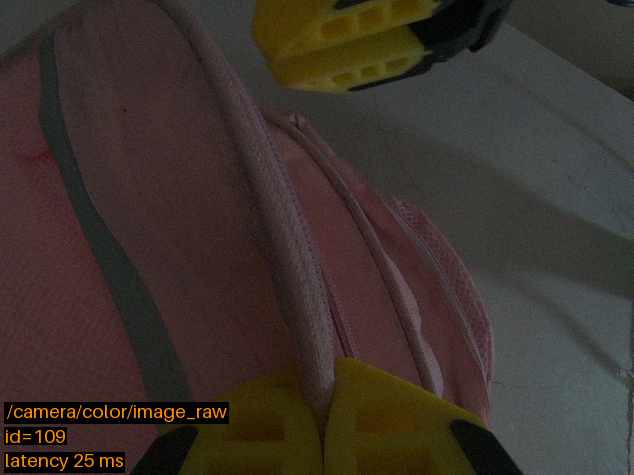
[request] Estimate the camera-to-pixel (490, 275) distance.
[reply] 32.1 centimetres
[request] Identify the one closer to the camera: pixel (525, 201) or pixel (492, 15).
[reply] pixel (492, 15)
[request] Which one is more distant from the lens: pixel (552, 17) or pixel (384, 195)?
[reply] pixel (552, 17)
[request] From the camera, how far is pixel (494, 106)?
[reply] 41.3 centimetres
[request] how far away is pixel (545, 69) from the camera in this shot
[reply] 46.9 centimetres
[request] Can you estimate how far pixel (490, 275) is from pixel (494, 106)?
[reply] 19.9 centimetres
